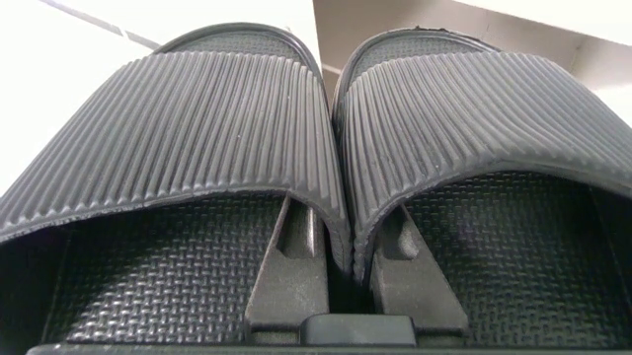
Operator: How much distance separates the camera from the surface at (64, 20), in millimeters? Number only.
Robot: 1653
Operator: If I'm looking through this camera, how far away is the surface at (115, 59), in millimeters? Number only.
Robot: 1501
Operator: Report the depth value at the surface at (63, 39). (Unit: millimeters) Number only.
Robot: 1606
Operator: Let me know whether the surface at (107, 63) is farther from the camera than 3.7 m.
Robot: no
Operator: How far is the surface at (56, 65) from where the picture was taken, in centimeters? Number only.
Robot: 155.3
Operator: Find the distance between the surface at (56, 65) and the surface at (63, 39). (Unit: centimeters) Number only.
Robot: 15.3
